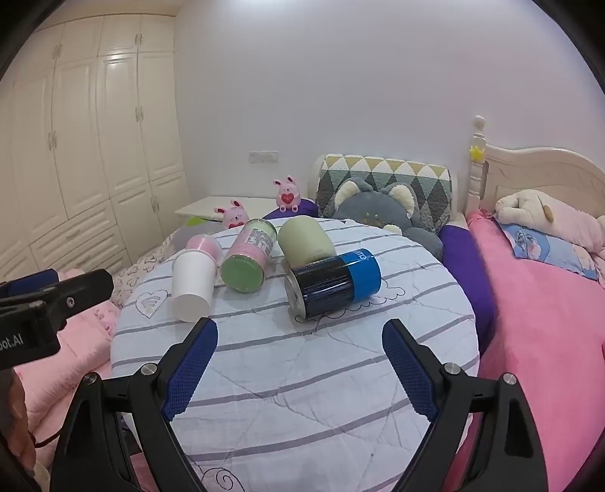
1. Horizontally in the photo, is the path from the frosted white cup located at <194, 268> to the black-and-blue can located at <326, 286> to the right or to the left?
right
2. In terms of width, is the green lid located at <242, 274> larger than 4cm?
yes
